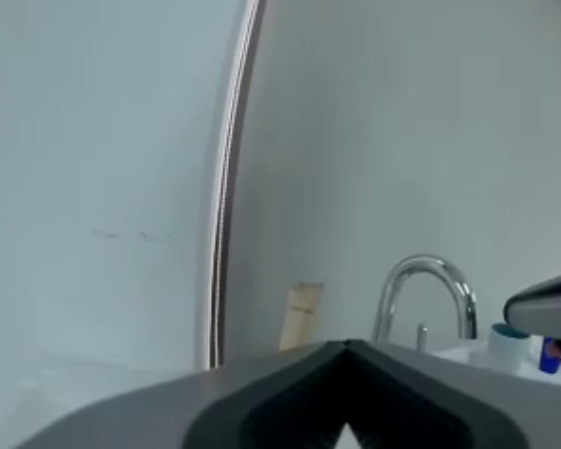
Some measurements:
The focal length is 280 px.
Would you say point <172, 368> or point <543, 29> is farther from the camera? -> point <543, 29>
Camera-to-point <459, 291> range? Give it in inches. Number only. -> 9.7
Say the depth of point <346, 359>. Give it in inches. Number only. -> 3.9
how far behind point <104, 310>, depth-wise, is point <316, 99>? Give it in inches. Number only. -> 6.4
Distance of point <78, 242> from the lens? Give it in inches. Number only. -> 13.7
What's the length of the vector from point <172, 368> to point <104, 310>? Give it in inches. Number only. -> 4.7
